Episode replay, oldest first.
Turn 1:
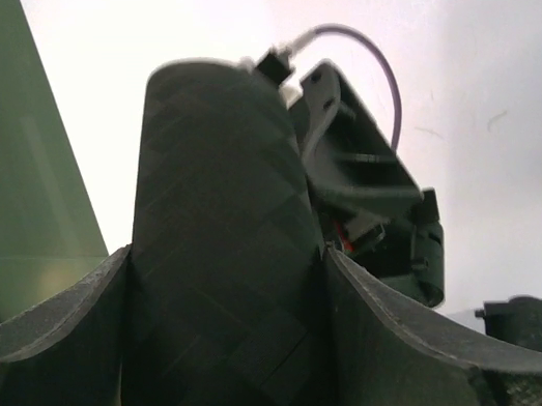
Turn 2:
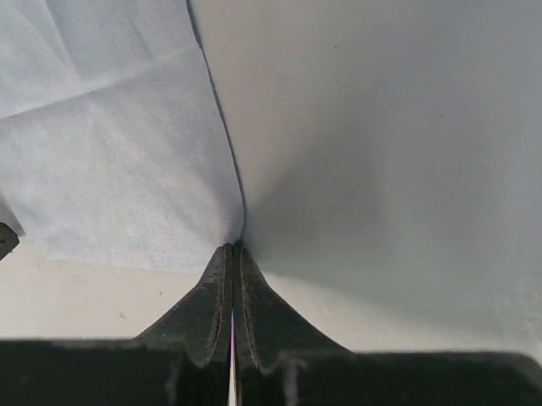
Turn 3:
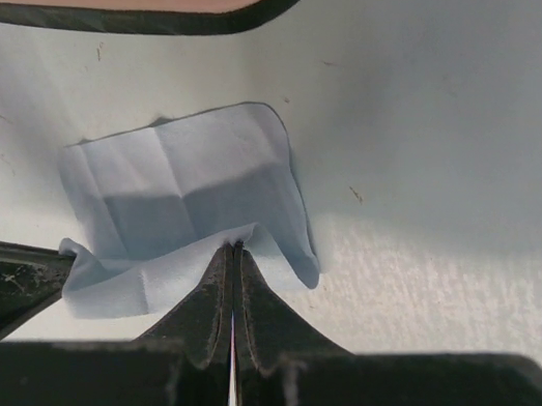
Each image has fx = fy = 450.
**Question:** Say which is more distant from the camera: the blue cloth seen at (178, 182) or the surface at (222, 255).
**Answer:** blue cloth seen at (178, 182)

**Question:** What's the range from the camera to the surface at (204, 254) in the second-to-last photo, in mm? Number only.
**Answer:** 159

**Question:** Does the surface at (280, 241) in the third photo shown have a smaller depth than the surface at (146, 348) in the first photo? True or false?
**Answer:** False

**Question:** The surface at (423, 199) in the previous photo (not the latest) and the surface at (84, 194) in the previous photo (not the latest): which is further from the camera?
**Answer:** surface at (84, 194) in the previous photo (not the latest)

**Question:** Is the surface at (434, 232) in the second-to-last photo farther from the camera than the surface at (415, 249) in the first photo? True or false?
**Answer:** False

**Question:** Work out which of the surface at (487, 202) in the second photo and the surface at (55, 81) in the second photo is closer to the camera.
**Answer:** surface at (487, 202) in the second photo

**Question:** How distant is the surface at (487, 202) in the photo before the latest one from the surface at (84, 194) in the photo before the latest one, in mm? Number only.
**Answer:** 147

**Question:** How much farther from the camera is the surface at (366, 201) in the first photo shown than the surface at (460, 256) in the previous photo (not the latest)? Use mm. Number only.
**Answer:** 86

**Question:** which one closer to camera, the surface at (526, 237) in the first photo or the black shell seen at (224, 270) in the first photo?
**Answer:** black shell seen at (224, 270) in the first photo

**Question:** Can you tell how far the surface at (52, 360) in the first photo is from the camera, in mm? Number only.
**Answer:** 71

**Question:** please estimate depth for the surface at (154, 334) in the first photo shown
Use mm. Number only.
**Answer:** 112

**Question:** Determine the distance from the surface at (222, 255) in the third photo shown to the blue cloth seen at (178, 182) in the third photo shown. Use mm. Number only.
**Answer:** 61

